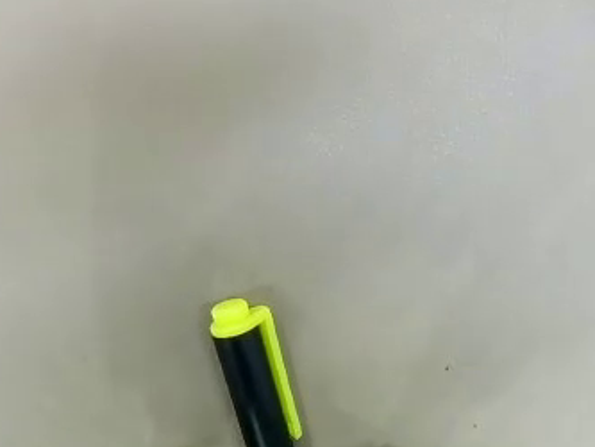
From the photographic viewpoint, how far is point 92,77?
5.20 inches

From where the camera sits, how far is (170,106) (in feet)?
0.440

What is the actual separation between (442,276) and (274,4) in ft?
0.230

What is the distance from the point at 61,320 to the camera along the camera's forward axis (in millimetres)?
142

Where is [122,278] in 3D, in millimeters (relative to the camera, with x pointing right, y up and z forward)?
(-39, -12, 141)

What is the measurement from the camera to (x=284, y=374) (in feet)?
0.472

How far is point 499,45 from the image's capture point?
135mm

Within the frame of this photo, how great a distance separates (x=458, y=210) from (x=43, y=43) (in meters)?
0.098

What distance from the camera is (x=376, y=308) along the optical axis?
0.476ft

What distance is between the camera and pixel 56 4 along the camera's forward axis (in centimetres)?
12.8

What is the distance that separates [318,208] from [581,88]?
0.067 m

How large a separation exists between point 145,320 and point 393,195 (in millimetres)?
62

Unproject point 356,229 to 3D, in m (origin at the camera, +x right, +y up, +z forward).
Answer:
(0.013, -0.001, 0.141)

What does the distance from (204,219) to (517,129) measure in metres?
0.072

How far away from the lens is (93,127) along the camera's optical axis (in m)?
0.134

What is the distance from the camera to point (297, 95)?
0.135 m

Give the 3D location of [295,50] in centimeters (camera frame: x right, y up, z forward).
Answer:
(0.0, 3.6, 13.3)

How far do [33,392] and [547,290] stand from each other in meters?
0.127
